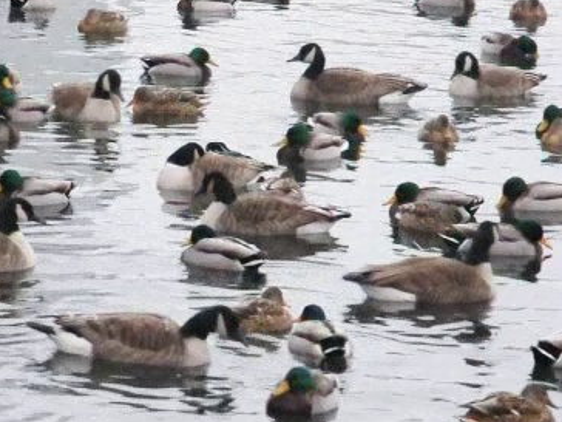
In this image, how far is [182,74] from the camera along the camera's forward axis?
37.0 meters

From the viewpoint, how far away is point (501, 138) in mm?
33863

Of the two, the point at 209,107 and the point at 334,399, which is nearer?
the point at 334,399

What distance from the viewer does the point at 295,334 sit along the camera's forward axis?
2147 centimetres

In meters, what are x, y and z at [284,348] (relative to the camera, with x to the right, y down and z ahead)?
(0.04, 1.35, 21.77)

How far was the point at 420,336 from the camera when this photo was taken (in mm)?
22447

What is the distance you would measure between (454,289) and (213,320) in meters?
3.80

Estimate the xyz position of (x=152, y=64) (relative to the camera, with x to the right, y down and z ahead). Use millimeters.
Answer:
(-2155, -2453, 37126)

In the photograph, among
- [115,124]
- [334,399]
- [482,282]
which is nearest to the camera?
[334,399]

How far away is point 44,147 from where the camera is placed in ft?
103

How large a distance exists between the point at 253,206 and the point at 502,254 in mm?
3011

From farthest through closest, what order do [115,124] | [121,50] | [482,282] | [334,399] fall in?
[121,50] > [115,124] > [482,282] > [334,399]

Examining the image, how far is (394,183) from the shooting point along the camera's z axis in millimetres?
30057

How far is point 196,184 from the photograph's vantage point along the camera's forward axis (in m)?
28.7

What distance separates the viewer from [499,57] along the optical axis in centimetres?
4111

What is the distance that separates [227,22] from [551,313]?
21.8 metres

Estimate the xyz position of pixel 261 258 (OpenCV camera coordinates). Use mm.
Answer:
(-212, 526, 24438)

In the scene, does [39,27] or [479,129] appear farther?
[39,27]

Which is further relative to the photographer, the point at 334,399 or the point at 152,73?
the point at 152,73

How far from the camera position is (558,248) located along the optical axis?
1058 inches

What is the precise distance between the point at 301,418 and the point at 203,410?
89 centimetres

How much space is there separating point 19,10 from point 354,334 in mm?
22727

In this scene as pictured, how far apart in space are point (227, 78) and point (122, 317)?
17.0 meters
